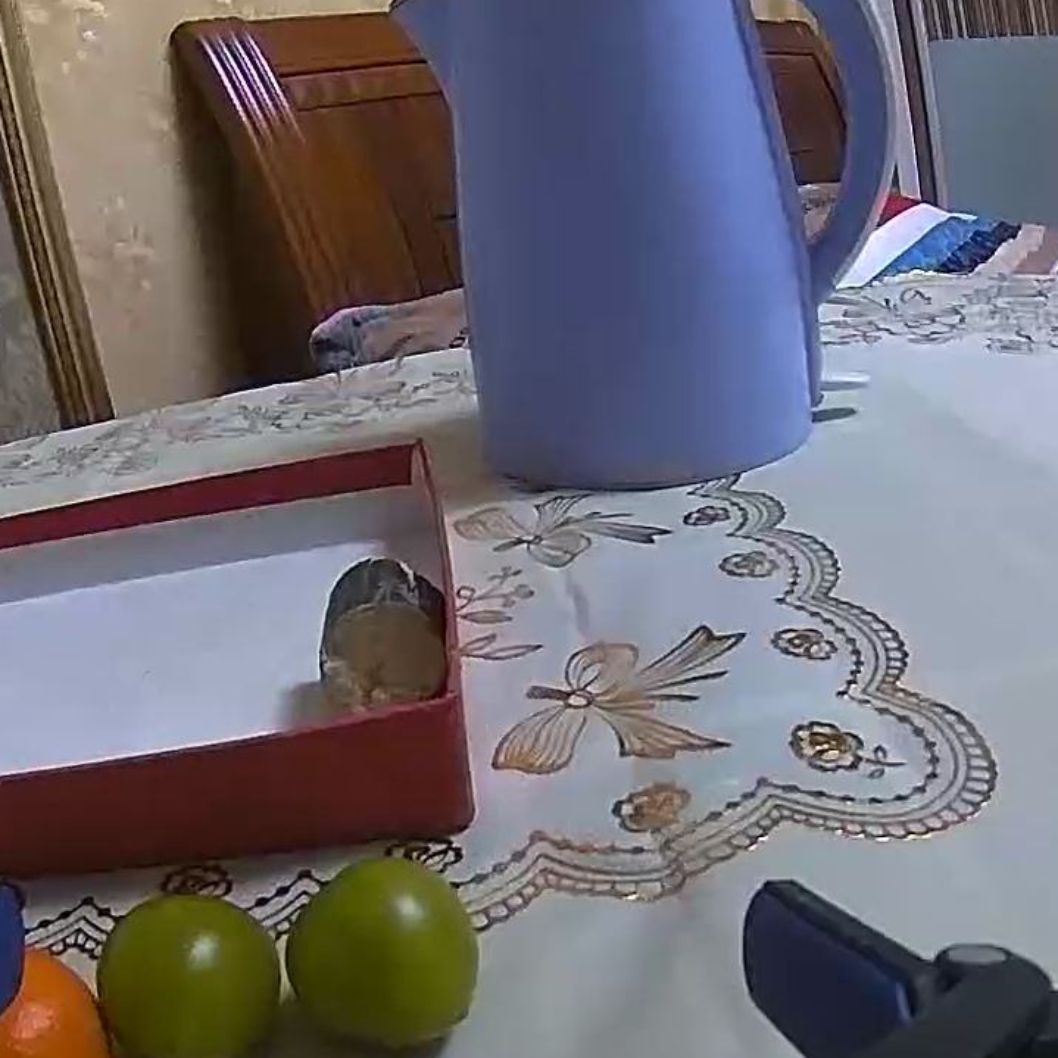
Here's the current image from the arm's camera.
Would `dist(the blue kettle located at (646,281)) > dist(the green fruit located at (384,946))` evaluate to true, with dist measured from the camera? Answer: Yes.
If held right in front of the wrist camera, which would block more of the view, the blue kettle located at (646,281) or the green fruit located at (384,946)? Answer: The blue kettle.
Scanning the image column by column from left to right, which do you reach first, the blue kettle located at (646,281) or the green fruit located at (384,946)? Answer: The green fruit.
Rotate the picture 90 degrees clockwise. Does the green fruit located at (384,946) end up below or above the blue kettle located at (646,281)? Answer: Above.
Suppose the image is a map with north at the top. Is the blue kettle located at (646,281) north of the green fruit located at (384,946)? Answer: Yes.
From one position equally far from both, which of the blue kettle located at (646,281) or the green fruit located at (384,946) would still fit entirely in the frame at a tighter zoom? Answer: The green fruit.
